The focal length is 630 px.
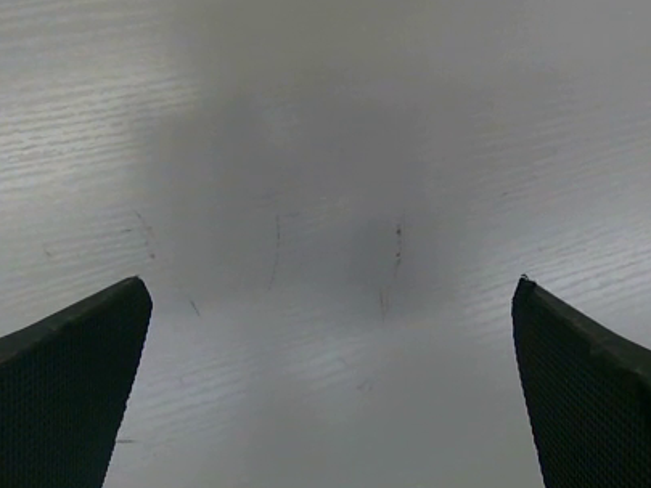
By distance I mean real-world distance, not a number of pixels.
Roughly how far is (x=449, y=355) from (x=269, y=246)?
0.101m

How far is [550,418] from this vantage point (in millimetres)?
118

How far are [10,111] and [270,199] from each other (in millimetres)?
104

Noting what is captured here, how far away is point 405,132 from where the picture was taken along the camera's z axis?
26.7 cm

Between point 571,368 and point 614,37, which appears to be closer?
point 571,368

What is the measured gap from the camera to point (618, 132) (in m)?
0.284

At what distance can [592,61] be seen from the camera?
0.897ft

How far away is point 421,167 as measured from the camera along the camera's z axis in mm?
272

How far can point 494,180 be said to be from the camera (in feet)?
0.917

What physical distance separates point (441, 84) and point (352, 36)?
0.043 m

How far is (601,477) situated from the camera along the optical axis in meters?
0.094

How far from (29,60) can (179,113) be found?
0.187 ft

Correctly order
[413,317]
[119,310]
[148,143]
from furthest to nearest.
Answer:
1. [413,317]
2. [148,143]
3. [119,310]

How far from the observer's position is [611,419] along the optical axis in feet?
0.296

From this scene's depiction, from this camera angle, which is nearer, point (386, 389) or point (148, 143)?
point (148, 143)

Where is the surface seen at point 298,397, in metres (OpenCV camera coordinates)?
(-0.012, 0.069, 0.289)

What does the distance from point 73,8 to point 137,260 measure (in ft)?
0.328

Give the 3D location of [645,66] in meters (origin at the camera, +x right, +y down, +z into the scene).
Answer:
(0.146, -0.081, 0.278)

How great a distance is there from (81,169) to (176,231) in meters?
0.044

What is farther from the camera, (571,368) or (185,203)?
(185,203)

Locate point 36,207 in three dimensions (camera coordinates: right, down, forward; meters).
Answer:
(-0.113, -0.014, 0.250)

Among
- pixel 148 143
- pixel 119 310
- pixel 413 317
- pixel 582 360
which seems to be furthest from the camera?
pixel 413 317

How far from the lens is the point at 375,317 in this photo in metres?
0.286
